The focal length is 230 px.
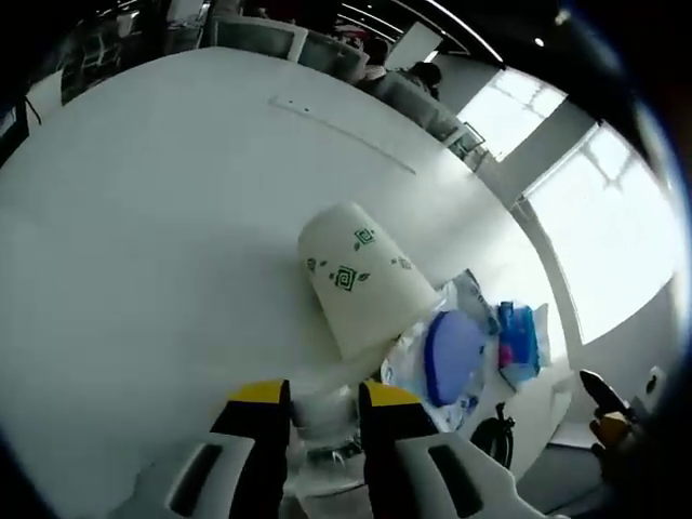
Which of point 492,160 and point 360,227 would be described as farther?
point 492,160

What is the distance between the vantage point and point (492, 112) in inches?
88.08

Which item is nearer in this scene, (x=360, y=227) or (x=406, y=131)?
(x=360, y=227)

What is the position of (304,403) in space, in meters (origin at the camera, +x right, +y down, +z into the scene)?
(-0.014, 0.057, 0.090)

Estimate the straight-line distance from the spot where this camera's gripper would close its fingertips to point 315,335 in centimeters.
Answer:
4.6

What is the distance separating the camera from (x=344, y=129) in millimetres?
367

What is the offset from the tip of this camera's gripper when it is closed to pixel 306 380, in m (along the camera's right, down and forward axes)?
(-0.018, 0.024, 0.025)

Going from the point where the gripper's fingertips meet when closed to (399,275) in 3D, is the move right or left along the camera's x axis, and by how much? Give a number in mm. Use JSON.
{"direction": "right", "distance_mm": 38}

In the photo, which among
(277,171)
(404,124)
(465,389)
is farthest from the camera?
(404,124)

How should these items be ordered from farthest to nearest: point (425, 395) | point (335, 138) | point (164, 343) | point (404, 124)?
point (404, 124) > point (335, 138) > point (425, 395) > point (164, 343)

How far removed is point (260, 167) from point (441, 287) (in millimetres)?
258

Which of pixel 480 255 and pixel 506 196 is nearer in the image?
pixel 480 255

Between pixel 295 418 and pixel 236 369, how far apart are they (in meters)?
0.066

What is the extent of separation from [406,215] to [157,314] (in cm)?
30.5

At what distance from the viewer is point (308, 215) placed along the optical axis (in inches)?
8.74

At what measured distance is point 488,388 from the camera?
0.222 m

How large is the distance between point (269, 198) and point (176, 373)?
0.575 ft

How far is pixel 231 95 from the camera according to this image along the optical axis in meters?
0.291

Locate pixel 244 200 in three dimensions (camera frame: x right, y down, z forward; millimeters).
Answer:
(-86, -70, 197)

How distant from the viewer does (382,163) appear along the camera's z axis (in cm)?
35.1

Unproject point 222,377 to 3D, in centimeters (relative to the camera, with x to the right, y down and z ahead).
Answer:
(-7.4, 6.7, 12.5)

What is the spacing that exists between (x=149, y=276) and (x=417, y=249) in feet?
0.935

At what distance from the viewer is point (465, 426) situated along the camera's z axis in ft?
0.585

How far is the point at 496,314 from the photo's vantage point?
0.973 ft

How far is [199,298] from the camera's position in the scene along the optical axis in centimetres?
14.2

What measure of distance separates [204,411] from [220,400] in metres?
0.014

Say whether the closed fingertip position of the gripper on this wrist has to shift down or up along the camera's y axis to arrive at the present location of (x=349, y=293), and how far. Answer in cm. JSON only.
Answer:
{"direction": "up", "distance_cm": 4.0}
